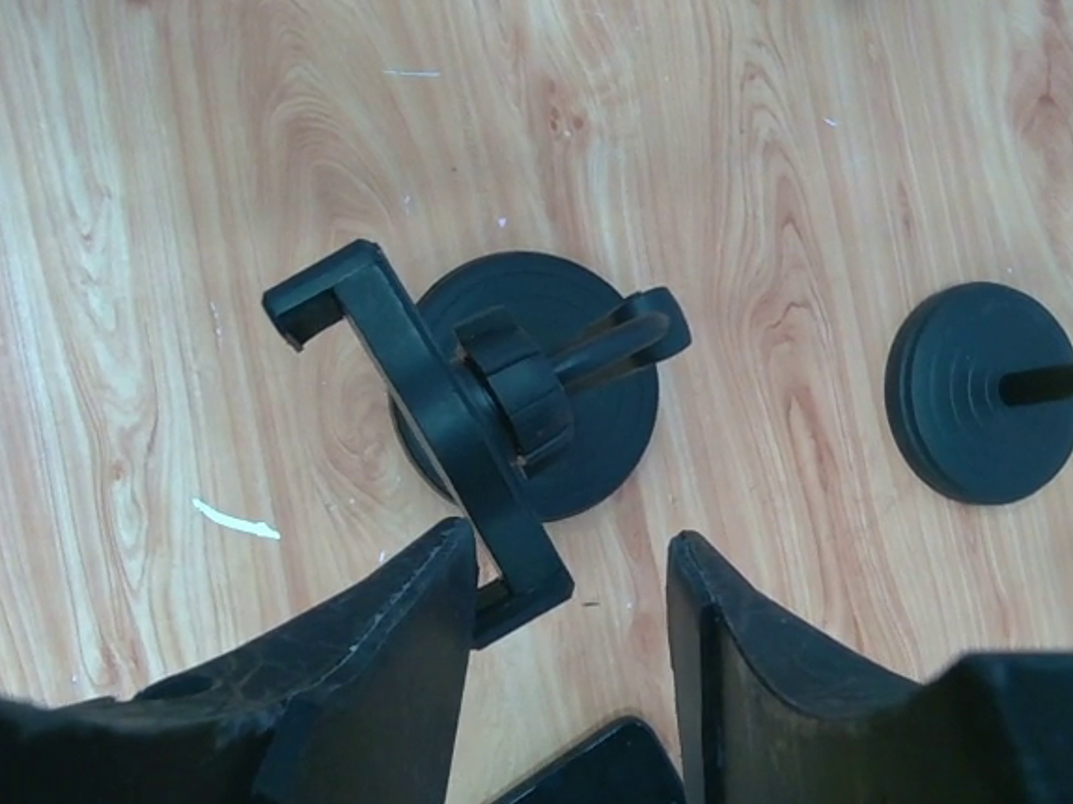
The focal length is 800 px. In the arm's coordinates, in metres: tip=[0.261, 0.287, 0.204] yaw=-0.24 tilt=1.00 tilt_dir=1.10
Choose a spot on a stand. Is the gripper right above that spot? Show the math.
Stand: pixel (989, 383)
Going straight down, the gripper lands at: (568, 539)
Error right in the picture: about 0.261 m
Error up in the picture: about 0.066 m
Picture right, in the arm's axes = (cos(yaw), sin(yaw)) = (cos(-0.24), sin(-0.24)) = (0.971, -0.238)
Picture up, in the arm's axes = (-sin(yaw), cos(yaw)) = (0.238, 0.971)
Move = error right * picture right + error up * picture up = 0.261 * (0.971, -0.238) + 0.066 * (0.238, 0.971) = (0.269, 0.002) m
Goal = tip + move = (0.261, 0.287) + (0.269, 0.002) = (0.530, 0.289) m
Distance to move = sqrt(0.269^2 + 0.002^2) = 0.269 m
Lined up (within 0.02 m)? 0.269 >= 0.02, so no
